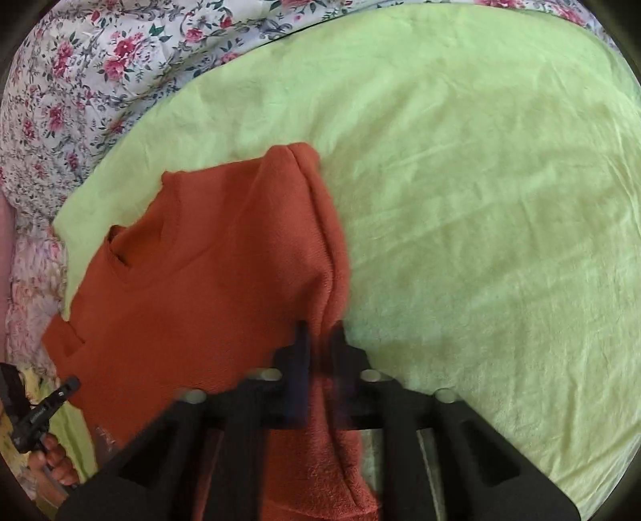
(1) How far into the scene is the spot at pixel x=378, y=170, counting from the camera?
a: 0.134 metres b: 0.067 metres c: 0.017 metres d: 0.034 metres
Solution: a
(2) farther from camera: the spot at pixel x=515, y=201 than the spot at pixel x=133, y=388?
a: No b: Yes
Solution: a
(3) Next: the spot at pixel x=250, y=120 or the spot at pixel x=526, y=269, which is closer to the camera?
a: the spot at pixel x=250, y=120 b: the spot at pixel x=526, y=269
Solution: b
(4) Identify whichever of the spot at pixel x=338, y=130 and the spot at pixel x=125, y=250 lies farther from the camera.
a: the spot at pixel x=338, y=130 b: the spot at pixel x=125, y=250
Solution: b
(5) how far between the spot at pixel x=133, y=388 and the spot at pixel x=378, y=170
a: 0.185 metres b: 0.262 metres
Solution: b
